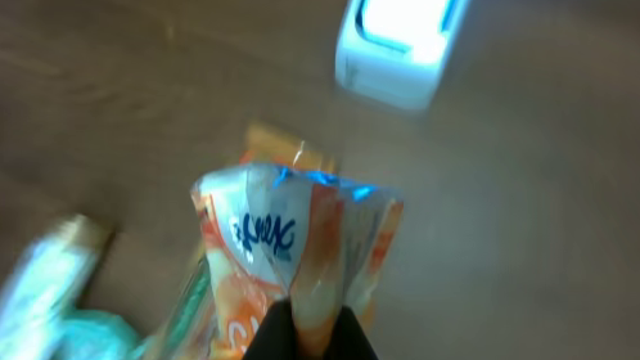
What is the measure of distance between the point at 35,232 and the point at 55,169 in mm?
63

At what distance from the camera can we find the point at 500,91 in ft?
1.271

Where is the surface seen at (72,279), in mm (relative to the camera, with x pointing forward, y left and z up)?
(352, 210, -85)

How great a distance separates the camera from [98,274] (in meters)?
0.383

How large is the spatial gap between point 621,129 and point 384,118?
211 millimetres

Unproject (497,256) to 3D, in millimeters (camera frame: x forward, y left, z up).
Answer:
(359, -153, -66)

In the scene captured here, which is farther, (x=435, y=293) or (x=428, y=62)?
(x=435, y=293)

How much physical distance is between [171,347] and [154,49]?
0.288 meters

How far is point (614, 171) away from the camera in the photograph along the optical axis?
36.5cm

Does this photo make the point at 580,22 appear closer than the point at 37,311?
No

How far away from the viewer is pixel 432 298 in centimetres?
35.6

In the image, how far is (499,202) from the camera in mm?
368

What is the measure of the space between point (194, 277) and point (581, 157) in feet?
1.173

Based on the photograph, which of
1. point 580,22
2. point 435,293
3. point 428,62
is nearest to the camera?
point 428,62

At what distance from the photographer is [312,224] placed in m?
0.087

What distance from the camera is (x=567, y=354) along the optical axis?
1.113 feet

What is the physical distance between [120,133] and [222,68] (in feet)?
0.393

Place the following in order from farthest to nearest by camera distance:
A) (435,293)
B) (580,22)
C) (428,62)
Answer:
(580,22) → (435,293) → (428,62)

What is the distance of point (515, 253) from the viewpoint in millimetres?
358

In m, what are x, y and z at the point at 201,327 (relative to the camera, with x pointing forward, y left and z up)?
(0.329, 0.094, -0.116)

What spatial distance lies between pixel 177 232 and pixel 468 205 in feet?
0.867

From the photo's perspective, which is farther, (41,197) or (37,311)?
(41,197)

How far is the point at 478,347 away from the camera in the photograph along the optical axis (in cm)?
34.6
